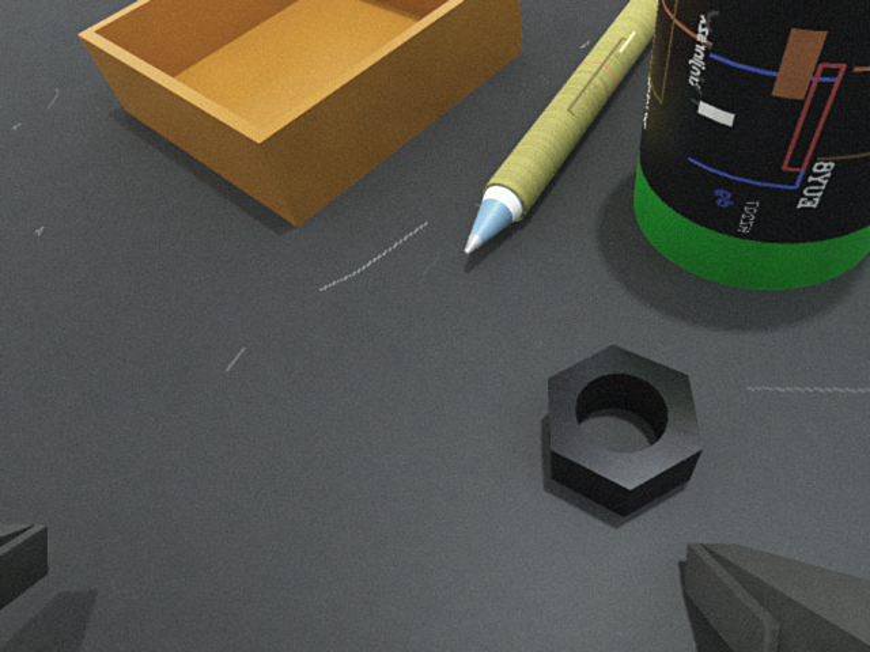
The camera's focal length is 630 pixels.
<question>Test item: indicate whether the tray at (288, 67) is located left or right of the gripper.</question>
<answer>I'm going with left.</answer>
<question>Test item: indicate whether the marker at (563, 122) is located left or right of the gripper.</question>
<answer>I'm going with right.</answer>
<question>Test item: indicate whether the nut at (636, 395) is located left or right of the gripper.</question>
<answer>I'm going with right.</answer>
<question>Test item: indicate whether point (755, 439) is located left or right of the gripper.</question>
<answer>I'm going with right.</answer>
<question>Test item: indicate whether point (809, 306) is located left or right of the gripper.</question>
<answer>I'm going with right.</answer>
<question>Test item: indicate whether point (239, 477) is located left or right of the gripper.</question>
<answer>I'm going with left.</answer>
